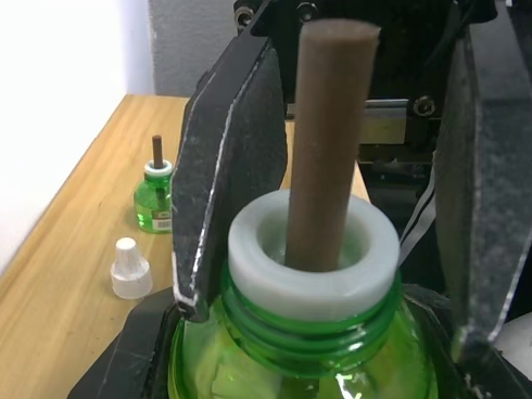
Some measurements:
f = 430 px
Operator: If the camera faces along -z, as in OpenGL, which would have the smaller z coordinate, the bottle at column 304, row 391 or the small white cap at column 130, row 272?
Robot: The small white cap.
Operator: Poking the bottle at column 304, row 391 so it drifts away from the small white cap at column 130, row 272: right or left side, as the camera sees it?
Robot: Left.
Operator: Should a gripper that must stay clear of the bottle at column 304, row 391 avoid moving left from the small white cap at column 130, row 272, as seen by the camera?
Robot: No.
Operator: Suppose the wrist-camera picture is spun 180 degrees. Of the small white cap at column 130, row 272 or the bottle at column 304, row 391, which ends up closer to the image's top?
Robot: The bottle.
